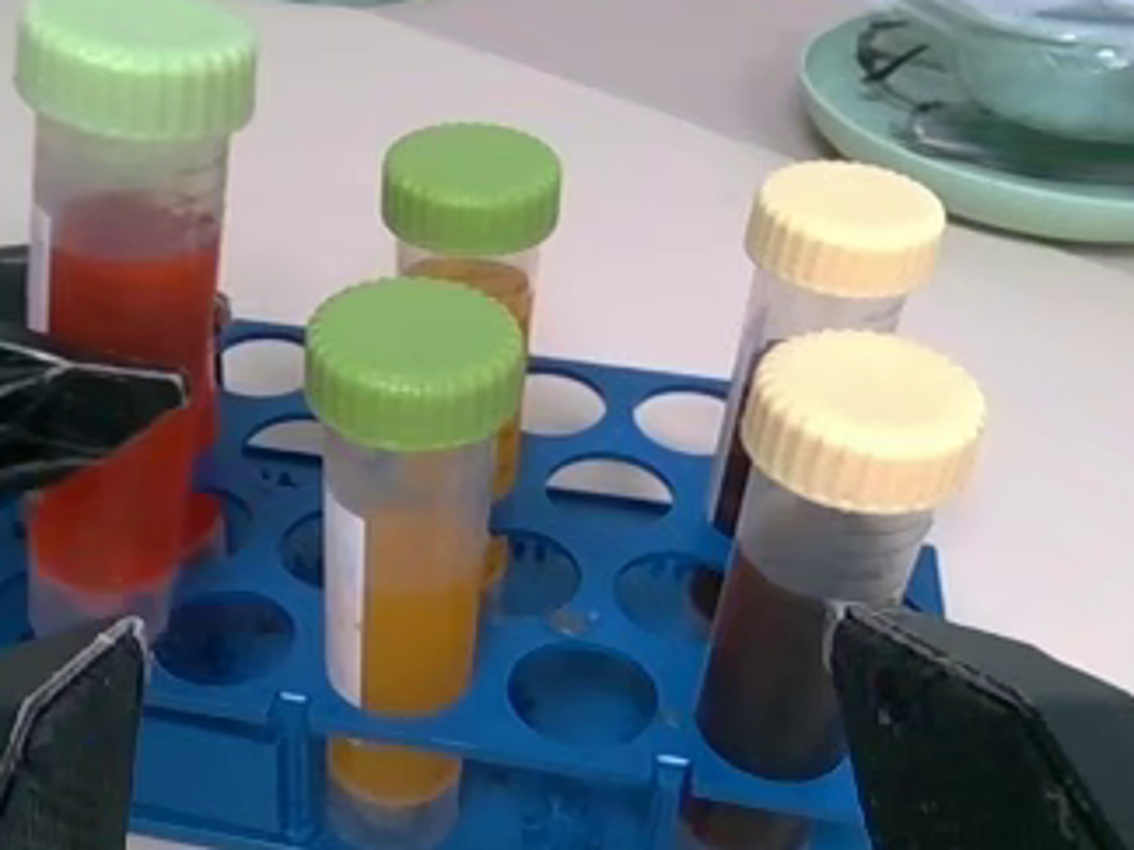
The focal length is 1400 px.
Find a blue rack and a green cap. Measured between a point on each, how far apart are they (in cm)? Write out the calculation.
Blue rack: pixel (579, 743), depth ≈ 26.3 cm
Green cap: pixel (411, 358), depth ≈ 21.6 cm
Offset across the image ≈ 7.3 cm
Depth offset = 26.3 - 21.6 = 4.7 cm
Total distance = √(offset across the image² + depth offset²) = √(7.3² + 4.7²) = 8.7 cm
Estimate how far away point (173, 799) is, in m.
0.274
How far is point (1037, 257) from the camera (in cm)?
47.7
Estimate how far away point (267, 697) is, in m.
0.256
